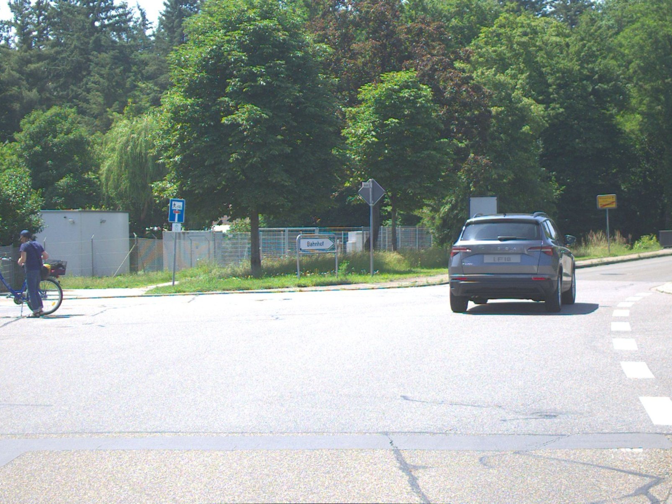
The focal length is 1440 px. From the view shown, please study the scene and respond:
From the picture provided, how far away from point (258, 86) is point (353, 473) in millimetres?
37210

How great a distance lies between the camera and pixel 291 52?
4603 centimetres

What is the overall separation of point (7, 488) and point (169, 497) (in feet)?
3.30

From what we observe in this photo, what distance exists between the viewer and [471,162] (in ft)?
196

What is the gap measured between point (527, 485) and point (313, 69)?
39.4 metres

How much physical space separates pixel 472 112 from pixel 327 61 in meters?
13.6

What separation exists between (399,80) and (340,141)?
5.07m

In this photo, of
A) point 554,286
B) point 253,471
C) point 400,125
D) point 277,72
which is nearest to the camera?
point 253,471

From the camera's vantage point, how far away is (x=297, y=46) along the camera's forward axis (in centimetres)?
4645

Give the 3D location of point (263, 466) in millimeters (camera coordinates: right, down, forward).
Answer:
(-456, 1339, 9040)

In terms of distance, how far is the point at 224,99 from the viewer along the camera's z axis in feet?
150

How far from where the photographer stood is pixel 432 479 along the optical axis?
869 centimetres

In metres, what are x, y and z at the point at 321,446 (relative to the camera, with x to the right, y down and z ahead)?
(-0.10, 1.33, 9.92)

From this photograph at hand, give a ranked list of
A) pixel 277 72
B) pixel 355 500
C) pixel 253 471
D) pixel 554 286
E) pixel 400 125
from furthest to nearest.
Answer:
pixel 400 125
pixel 277 72
pixel 554 286
pixel 253 471
pixel 355 500

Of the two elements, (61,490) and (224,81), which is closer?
(61,490)

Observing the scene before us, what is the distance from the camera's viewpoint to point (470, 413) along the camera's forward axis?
37.5ft

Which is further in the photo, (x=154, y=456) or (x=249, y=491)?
(x=154, y=456)

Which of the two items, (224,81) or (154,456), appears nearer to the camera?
(154,456)

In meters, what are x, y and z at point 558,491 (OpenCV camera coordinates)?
(1.30, 1.39, 8.41)

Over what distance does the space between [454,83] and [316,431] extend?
4408 centimetres

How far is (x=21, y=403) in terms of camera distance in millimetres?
12257

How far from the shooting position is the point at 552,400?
12.1 m

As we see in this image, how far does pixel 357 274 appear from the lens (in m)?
39.9
